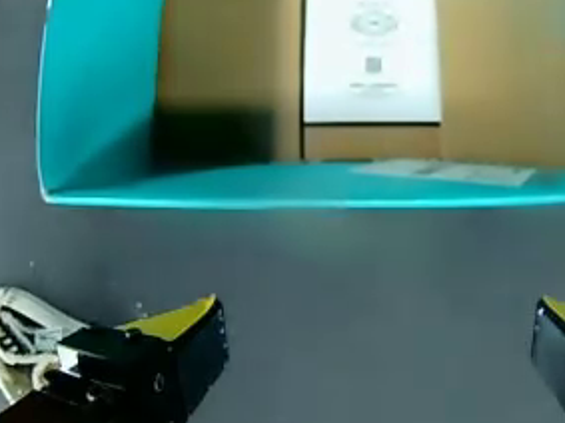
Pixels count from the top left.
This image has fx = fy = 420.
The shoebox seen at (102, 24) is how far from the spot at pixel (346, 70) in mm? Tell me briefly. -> Just about 202 mm.
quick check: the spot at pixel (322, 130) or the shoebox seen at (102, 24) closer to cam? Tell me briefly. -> It looks like the shoebox seen at (102, 24) is nearer.
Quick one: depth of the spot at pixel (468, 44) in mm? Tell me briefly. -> Looks like 306 mm.
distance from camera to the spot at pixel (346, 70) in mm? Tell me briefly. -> Somewhere near 333 mm.
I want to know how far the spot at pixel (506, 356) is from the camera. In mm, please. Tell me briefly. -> Approximately 338 mm.
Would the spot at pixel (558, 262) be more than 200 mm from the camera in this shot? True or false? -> true
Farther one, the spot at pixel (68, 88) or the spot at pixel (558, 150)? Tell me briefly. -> The spot at pixel (558, 150) is farther.
